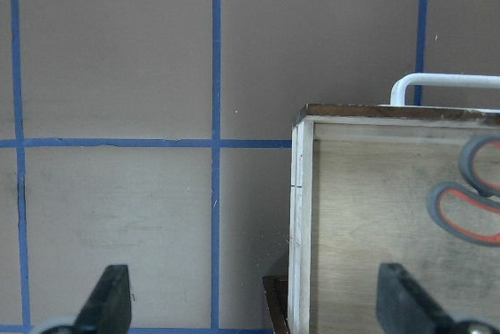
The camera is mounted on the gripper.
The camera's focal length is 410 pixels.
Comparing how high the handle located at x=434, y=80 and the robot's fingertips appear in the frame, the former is higher.
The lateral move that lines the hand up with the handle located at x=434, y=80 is 16.6 cm to the right.
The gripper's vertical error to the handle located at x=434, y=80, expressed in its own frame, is 7.2 cm up.
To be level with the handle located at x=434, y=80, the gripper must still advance 22.3 cm.
